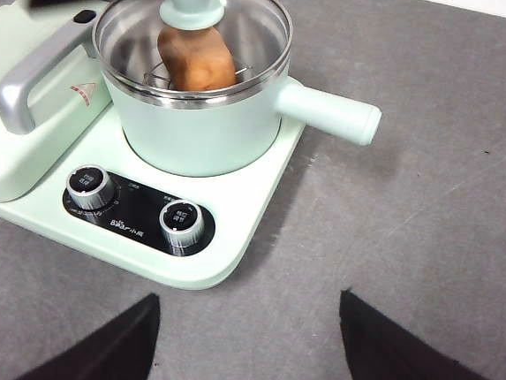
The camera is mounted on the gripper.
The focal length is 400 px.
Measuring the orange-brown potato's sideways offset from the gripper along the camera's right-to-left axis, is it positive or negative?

Positive

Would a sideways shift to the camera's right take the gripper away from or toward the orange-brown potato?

Away from

